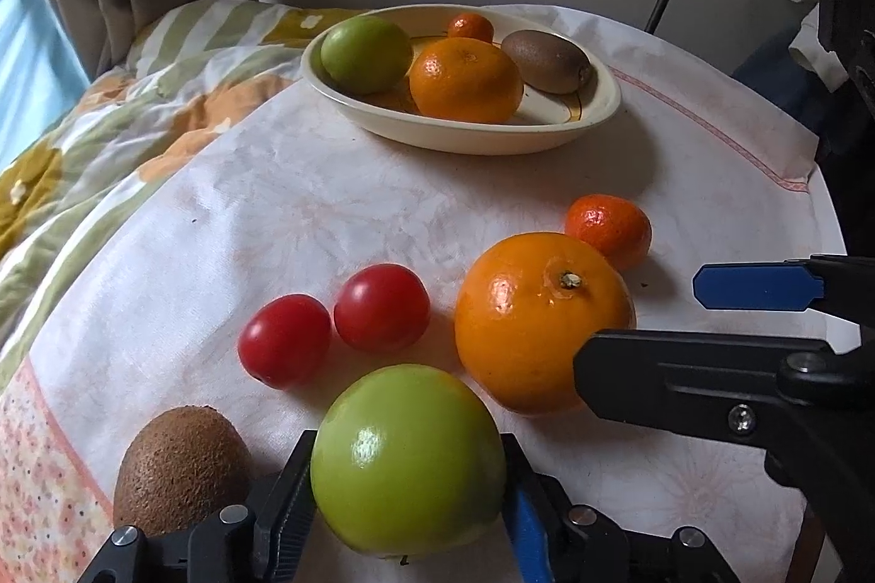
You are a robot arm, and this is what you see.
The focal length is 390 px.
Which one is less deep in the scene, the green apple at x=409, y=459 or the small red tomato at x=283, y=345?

the green apple

